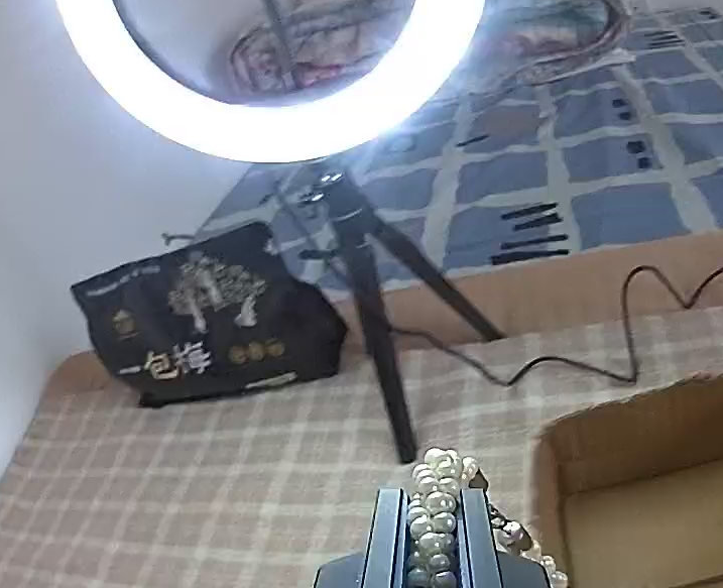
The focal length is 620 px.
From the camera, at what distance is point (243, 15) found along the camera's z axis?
1.272 m

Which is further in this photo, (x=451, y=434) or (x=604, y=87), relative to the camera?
(x=604, y=87)

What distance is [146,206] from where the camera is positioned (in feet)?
3.086

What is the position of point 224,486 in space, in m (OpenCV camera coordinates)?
(-0.111, 0.150, 0.469)

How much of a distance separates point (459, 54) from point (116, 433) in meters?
0.485

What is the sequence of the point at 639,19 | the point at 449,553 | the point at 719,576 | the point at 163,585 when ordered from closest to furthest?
1. the point at 449,553
2. the point at 719,576
3. the point at 163,585
4. the point at 639,19

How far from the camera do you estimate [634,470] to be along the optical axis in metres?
0.327

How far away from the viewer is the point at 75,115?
2.652ft

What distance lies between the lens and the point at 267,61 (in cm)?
109.8

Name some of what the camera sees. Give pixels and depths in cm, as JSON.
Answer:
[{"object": "box", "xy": [706, 535], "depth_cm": 28.0}]

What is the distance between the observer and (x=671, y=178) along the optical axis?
629 mm

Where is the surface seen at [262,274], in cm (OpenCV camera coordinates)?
(-8.0, -1.6, 50.1)

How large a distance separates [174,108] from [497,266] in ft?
1.175

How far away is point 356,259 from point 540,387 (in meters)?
0.160

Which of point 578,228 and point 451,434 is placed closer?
point 451,434

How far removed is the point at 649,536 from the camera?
296mm

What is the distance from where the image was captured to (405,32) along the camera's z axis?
12.10 inches

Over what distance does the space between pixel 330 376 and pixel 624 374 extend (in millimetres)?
248
